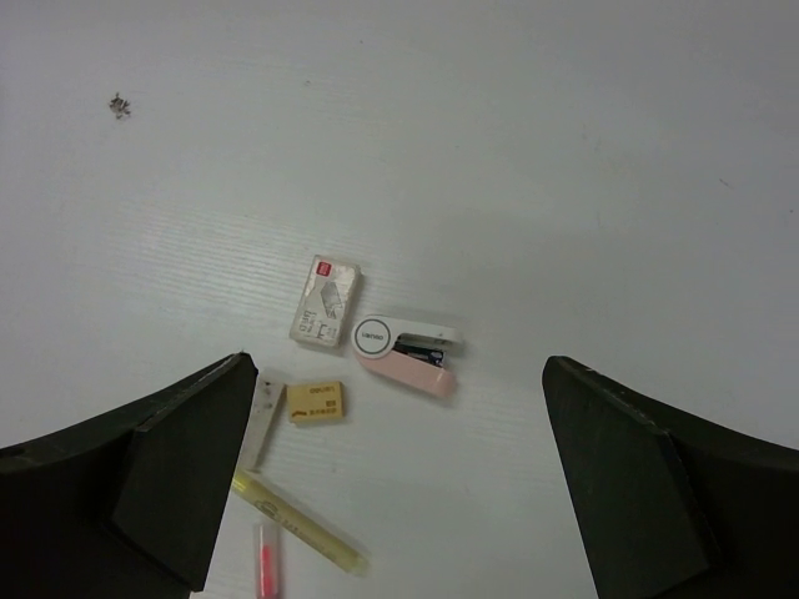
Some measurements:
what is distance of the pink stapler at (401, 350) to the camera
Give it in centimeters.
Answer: 28.8cm
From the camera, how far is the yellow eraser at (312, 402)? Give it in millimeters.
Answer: 291mm
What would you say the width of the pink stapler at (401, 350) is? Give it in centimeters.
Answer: 3.4cm
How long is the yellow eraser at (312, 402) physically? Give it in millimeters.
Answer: 33mm
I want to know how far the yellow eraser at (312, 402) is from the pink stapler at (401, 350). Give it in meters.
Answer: 0.061m
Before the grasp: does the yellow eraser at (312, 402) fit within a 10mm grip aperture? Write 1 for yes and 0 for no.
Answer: 0
